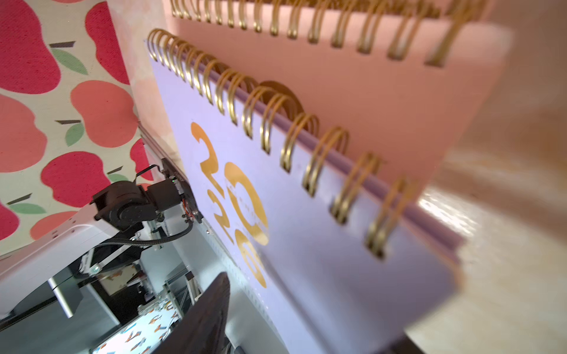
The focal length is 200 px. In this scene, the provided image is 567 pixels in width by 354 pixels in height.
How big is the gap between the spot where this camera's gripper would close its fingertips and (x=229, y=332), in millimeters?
738

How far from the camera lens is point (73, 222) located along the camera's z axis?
34.3 cm

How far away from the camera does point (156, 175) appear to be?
0.676 m

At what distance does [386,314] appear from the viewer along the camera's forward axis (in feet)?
0.217

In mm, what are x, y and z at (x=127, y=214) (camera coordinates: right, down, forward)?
(-296, 73, 373)

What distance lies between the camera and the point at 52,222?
595 mm

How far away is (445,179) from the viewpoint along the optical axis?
10.5cm

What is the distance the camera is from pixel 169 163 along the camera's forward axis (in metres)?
0.495

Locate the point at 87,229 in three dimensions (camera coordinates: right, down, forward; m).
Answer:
(-0.341, 0.092, 0.344)

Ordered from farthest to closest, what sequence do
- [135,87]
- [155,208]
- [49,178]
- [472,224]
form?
[49,178] → [135,87] → [155,208] → [472,224]

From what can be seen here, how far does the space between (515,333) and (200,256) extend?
62.7cm

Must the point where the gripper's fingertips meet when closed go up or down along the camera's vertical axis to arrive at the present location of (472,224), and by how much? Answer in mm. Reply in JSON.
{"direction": "up", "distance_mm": 25}

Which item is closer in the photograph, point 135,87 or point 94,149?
point 135,87

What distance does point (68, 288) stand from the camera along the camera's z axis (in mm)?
786

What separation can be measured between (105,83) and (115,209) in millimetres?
391

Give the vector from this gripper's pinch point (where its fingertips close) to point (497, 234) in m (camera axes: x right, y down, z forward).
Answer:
(0.104, -0.022, 0.002)

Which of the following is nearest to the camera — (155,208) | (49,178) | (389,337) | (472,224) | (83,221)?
(389,337)

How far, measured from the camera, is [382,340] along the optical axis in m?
0.067

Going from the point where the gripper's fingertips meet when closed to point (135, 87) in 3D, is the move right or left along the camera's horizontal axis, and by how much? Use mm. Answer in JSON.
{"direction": "left", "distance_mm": 371}

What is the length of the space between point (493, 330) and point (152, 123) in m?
0.614

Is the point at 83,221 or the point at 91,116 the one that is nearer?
the point at 83,221

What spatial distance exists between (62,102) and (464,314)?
810 millimetres

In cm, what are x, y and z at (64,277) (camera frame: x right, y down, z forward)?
(-87.8, 39.3, 79.4)

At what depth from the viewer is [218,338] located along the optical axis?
85 mm

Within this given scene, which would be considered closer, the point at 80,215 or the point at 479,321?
the point at 479,321

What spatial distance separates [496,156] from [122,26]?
0.612m

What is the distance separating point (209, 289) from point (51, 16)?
69.4cm
